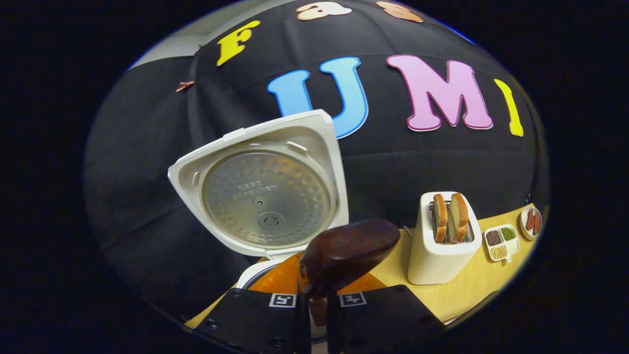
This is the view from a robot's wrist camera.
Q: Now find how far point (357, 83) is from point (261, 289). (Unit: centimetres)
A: 53.3
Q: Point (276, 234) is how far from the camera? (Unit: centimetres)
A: 24.3
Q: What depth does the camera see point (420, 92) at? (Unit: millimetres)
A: 312
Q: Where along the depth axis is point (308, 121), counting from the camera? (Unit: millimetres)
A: 150
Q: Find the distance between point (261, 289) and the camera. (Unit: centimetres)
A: 7.0
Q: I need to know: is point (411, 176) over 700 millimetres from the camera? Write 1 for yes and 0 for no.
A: 0
